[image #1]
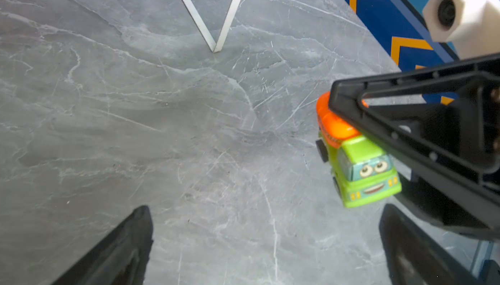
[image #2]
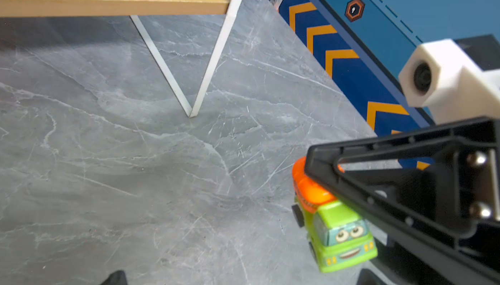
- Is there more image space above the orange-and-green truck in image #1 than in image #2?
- No.
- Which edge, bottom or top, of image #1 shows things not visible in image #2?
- Bottom.
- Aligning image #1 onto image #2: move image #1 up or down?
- Down.
